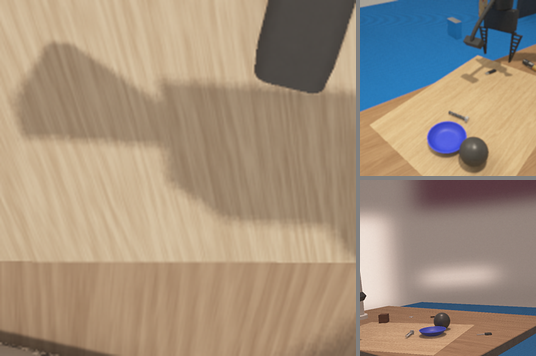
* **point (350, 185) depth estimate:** 19.1 centimetres.
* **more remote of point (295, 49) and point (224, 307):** Point (224, 307).
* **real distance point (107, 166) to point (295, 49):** 6.1 centimetres.
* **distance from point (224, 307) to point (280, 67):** 8.9 centimetres.
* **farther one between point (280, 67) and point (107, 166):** Point (107, 166).
